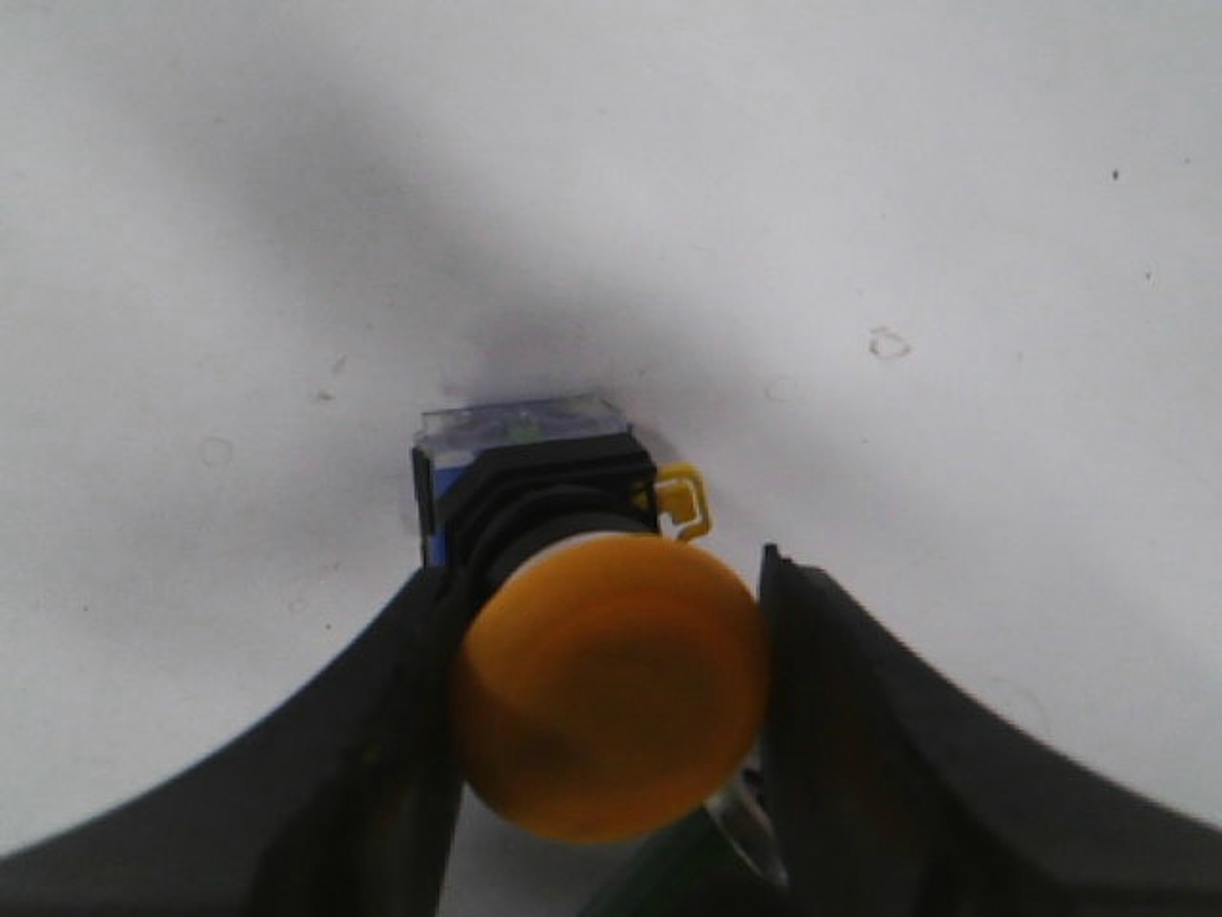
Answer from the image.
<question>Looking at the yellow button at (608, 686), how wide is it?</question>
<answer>About 37 millimetres.</answer>
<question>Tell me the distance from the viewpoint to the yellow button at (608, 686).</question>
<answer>About 106 millimetres.</answer>
